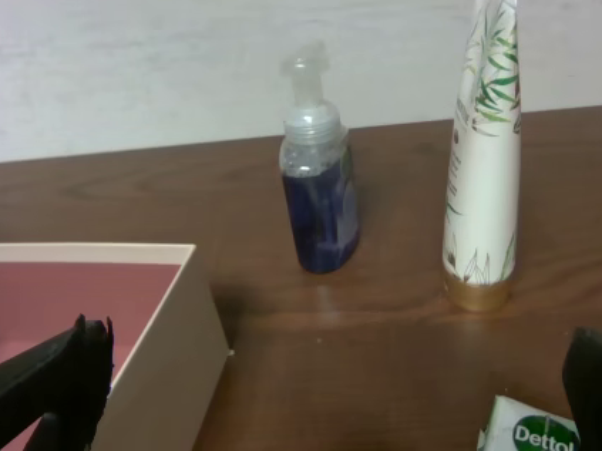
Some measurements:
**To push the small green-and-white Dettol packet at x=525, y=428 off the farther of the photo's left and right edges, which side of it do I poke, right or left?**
Right.

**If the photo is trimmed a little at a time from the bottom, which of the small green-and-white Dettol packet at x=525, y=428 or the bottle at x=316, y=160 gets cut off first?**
The small green-and-white Dettol packet.

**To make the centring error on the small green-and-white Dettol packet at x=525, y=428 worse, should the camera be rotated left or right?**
Left.

